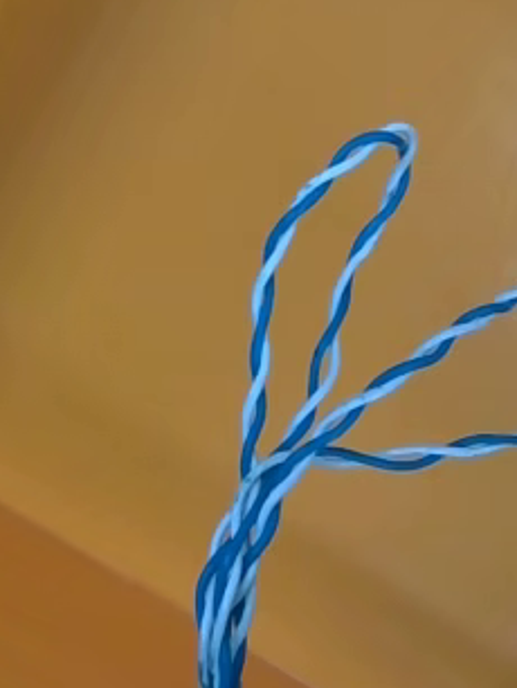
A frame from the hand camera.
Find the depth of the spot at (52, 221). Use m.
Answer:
0.242 m
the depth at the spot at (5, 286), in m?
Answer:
0.248 m
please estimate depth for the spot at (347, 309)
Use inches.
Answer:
9.9 in
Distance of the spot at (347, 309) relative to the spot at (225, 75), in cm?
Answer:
7.2 cm
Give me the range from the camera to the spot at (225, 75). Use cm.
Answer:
23.0 cm
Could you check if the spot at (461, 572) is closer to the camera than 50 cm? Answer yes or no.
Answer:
yes
